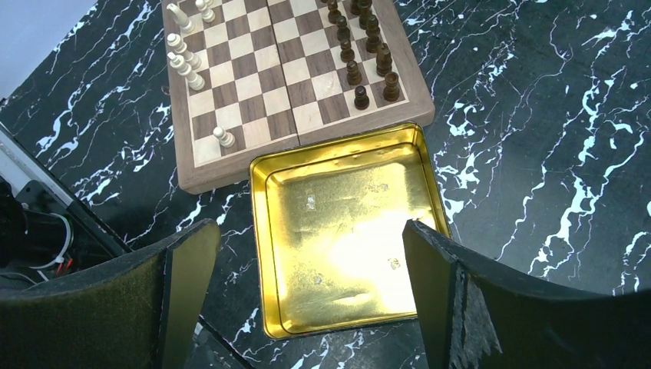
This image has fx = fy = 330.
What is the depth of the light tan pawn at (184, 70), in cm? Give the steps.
Real size ≈ 5.4 cm
Edges: (168, 53), (201, 88)
Apparent size = √((201 - 168)² + (88 - 53)²) = 48 px
Depth = focal length × real size / apparent size = 330 × 5.4 / 48 = 37.1 cm
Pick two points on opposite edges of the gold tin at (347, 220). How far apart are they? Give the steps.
Real size ≈ 17.7 cm
Edges: (334, 140), (364, 323)
Apparent size = √((364 - 334)² + (323 - 140)²) = 185 px
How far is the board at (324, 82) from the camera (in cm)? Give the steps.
Real size ≈ 29.5 cm
Edges: (171, 97), (421, 73)
Apparent size = √((421 - 171)² + (97 - 73)²) = 251 px
Depth = focal length × real size / apparent size = 330 × 29.5 / 251 = 38.8 cm
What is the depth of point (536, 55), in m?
0.358
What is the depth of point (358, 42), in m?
0.375
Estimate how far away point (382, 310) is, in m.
0.312
